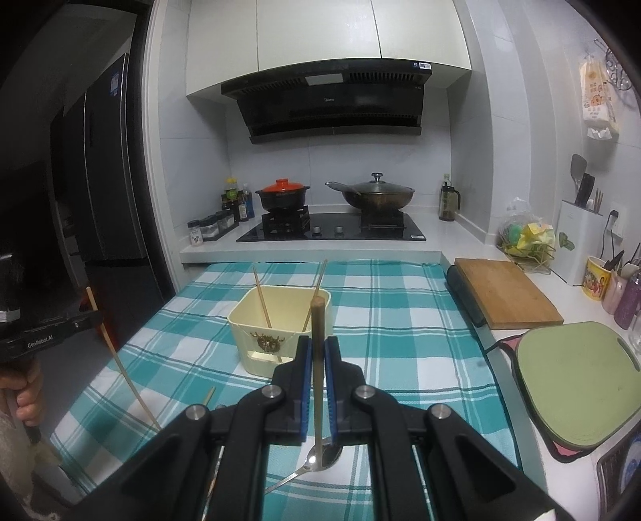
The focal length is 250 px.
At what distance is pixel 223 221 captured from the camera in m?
1.111

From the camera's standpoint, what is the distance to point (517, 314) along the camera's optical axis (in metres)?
0.374

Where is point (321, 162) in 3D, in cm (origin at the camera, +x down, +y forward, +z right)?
(-61.5, 122.0, 2.6)

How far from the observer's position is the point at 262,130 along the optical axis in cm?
108.8

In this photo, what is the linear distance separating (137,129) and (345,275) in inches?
38.42

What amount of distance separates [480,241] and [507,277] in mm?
361

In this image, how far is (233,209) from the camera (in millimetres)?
1235

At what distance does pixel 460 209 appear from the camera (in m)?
1.020

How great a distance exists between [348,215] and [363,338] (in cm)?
84.4

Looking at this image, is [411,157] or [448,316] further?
[411,157]

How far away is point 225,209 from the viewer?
1.223m

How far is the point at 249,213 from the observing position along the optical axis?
1340 mm

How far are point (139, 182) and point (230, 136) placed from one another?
68.5 cm

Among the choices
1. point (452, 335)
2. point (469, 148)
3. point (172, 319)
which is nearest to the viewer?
point (452, 335)

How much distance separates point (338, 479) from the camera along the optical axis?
244 mm

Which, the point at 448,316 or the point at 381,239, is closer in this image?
the point at 448,316

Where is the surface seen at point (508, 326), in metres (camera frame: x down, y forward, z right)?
(0.094, 0.362, 0.372)

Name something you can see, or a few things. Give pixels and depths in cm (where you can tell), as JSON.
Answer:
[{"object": "wooden cutting board", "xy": [505, 295], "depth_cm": 44.0}, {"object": "red-lidded pot", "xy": [283, 194], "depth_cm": 100.0}, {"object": "green board", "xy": [577, 381]}, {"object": "metal spoon", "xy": [312, 465]}, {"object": "upright chopstick", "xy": [317, 321]}, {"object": "wok", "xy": [373, 196], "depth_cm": 88.5}]
